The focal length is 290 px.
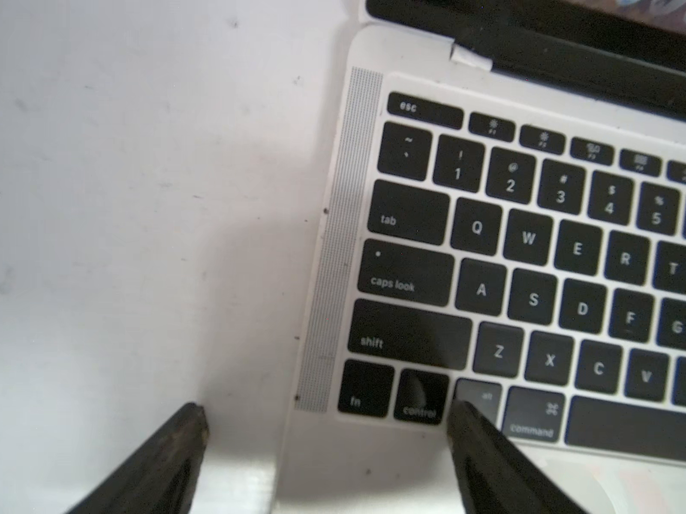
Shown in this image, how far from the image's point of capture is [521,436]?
91 millimetres

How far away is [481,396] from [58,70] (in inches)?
5.90

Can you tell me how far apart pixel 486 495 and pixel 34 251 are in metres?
0.14

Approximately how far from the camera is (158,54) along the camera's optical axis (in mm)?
79

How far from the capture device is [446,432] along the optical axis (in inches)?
3.47

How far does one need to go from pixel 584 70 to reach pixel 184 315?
140mm

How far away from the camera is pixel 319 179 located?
0.281ft

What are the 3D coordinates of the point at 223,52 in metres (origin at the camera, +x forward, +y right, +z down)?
(0.081, -0.035, -0.056)

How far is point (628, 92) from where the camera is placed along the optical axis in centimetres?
9.7

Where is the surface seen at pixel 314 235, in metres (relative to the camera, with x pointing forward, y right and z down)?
(0.086, -0.009, -0.006)

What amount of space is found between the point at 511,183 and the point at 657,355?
0.07m

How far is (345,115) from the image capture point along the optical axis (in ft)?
0.28

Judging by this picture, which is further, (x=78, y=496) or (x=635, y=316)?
(x=635, y=316)

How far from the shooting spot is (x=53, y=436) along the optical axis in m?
0.08

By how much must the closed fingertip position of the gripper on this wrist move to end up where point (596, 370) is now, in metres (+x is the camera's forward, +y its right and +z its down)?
(0.000, 0.085, -0.015)

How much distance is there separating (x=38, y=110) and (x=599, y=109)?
6.62 inches

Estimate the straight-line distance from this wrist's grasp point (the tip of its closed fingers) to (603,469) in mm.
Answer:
88

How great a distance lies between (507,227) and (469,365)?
0.04 m

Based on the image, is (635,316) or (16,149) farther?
(635,316)

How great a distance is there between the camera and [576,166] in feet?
0.31

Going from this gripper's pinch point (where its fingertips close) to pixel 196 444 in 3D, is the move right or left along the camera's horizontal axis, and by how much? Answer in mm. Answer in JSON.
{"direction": "left", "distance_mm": 35}

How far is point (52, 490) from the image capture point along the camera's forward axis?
0.255 feet

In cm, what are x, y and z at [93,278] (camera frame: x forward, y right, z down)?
(7.8, -7.1, 0.6)
